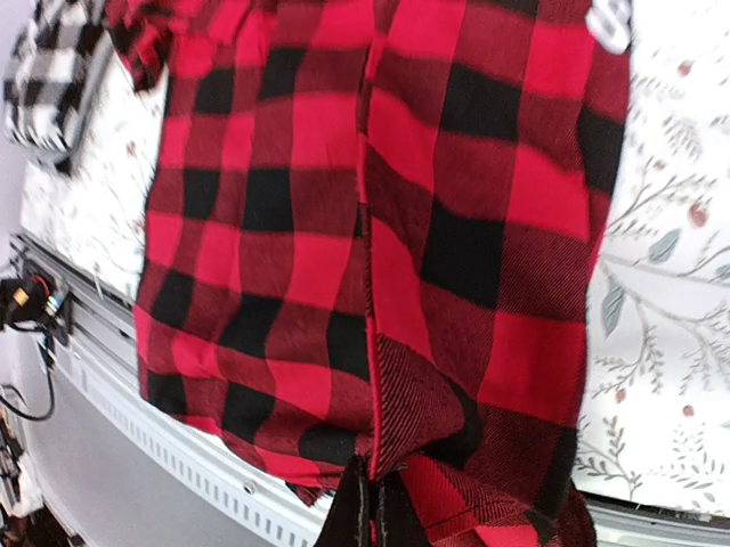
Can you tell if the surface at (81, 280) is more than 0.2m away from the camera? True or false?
True
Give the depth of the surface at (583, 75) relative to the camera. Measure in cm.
15.0cm, roughly.
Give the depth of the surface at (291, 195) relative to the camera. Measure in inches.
Roughly 8.6in from the viewpoint.
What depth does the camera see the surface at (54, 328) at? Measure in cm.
That's 37.3cm.
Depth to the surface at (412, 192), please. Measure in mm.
Somewhere near 188mm.
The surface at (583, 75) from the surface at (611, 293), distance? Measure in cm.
About 10.7cm apart.
